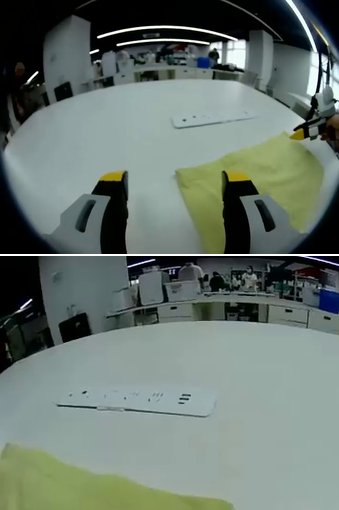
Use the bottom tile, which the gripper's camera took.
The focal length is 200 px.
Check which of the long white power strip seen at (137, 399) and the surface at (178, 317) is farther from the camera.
The surface at (178, 317) is farther.
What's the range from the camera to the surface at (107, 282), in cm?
Somewhere near 266.8 centimetres.
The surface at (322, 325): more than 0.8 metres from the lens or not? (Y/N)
Y.
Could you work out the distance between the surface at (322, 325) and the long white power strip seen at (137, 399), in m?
I get 2.038 metres.
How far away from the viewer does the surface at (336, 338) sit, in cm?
It's roughly 53.4 centimetres from the lens.
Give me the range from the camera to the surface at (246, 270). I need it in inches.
The depth is 198.2 inches.
